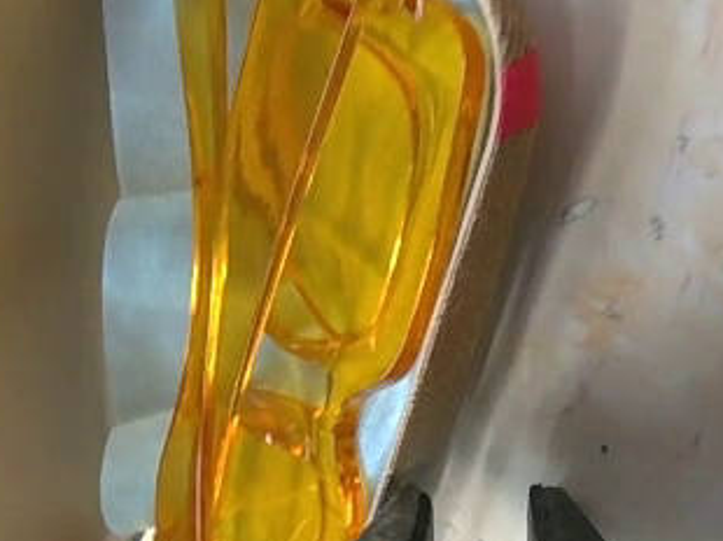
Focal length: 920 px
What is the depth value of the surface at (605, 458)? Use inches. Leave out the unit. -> 5.4
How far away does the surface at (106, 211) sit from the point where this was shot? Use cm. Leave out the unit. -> 15.1
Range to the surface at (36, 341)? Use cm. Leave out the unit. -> 14.7
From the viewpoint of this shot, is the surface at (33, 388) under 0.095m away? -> No.
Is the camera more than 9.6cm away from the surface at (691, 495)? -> Yes.
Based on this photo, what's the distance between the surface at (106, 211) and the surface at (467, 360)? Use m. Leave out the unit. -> 0.061
